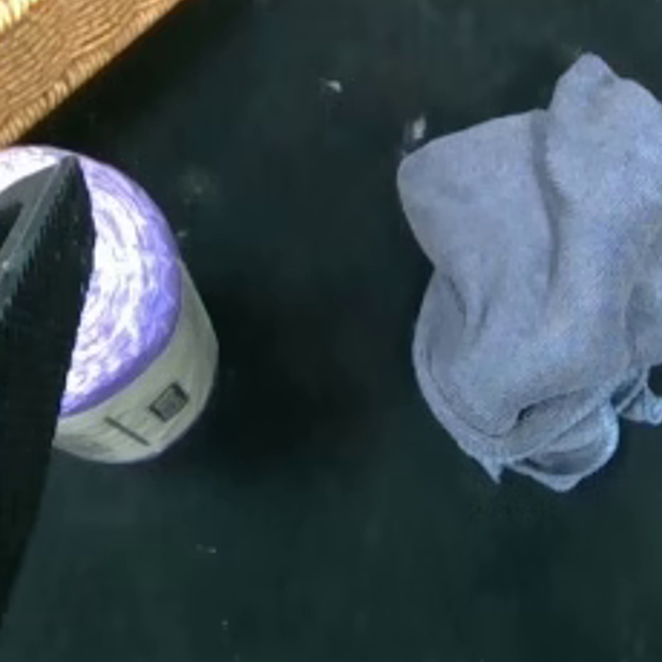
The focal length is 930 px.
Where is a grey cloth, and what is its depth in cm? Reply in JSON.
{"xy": [545, 197], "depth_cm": 28.6}
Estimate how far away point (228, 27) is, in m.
0.351
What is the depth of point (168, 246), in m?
0.212
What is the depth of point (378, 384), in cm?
31.0
